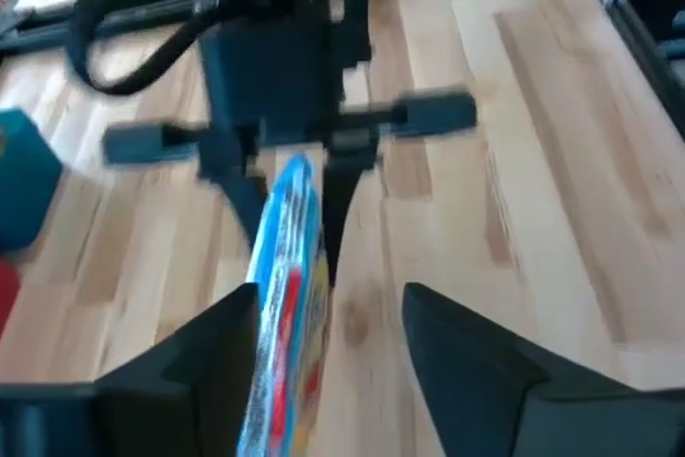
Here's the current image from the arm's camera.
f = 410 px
### Figure out whether the teal bin seen at column 5, row 217 lies left or right of the hand. Reply in plain English.
That's left.

### 10 cm forward along the gripper axis — would that still leave it short of the teal bin seen at column 5, row 217?
Yes

